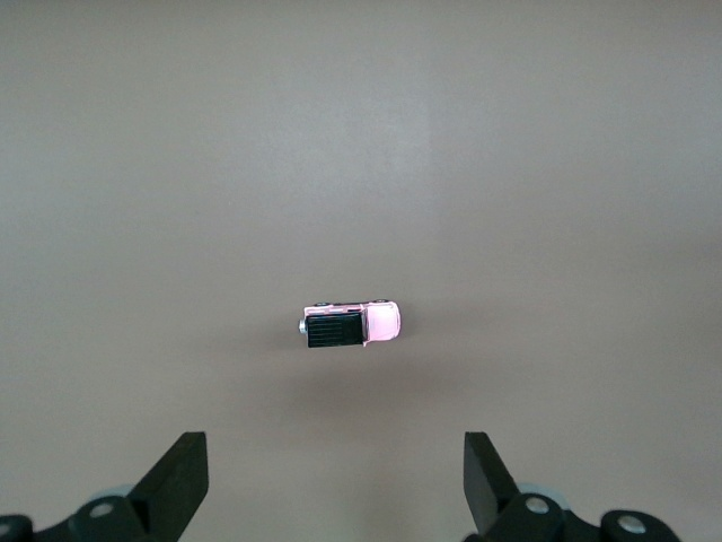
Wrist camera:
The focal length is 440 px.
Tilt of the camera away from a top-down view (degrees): 7
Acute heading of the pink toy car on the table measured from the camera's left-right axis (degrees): 4
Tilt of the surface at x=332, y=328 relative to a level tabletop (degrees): 1
